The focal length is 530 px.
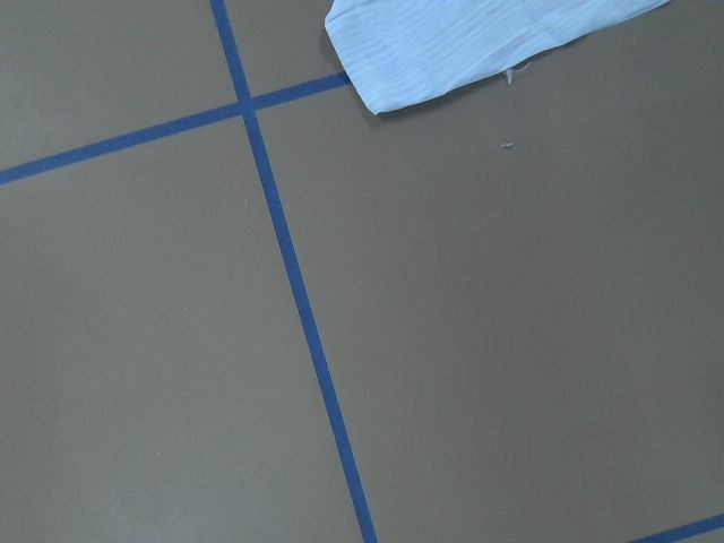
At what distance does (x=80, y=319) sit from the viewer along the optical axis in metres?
0.392

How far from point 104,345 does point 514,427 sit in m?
0.313

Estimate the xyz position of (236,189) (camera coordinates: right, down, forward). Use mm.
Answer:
(-93, -63, 391)

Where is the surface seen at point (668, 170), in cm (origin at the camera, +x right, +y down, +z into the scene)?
(22.9, -7.8, 39.4)

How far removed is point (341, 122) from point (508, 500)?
310 mm

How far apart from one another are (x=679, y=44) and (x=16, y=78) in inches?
19.48

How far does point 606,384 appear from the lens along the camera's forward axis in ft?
1.300

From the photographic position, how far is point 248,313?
0.393 m

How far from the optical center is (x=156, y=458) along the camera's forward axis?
15.52 inches

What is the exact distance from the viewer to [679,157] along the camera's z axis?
0.394m

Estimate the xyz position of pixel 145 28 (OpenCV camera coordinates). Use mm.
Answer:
(-161, -182, 388)

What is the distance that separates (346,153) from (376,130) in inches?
1.09

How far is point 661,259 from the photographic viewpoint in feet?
1.296

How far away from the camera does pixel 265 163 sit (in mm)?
391

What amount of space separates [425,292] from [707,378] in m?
0.223

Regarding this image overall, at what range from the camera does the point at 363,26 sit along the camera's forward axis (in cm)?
38.6

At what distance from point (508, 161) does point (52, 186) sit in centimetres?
34.0

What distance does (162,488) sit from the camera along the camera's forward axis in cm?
39.4
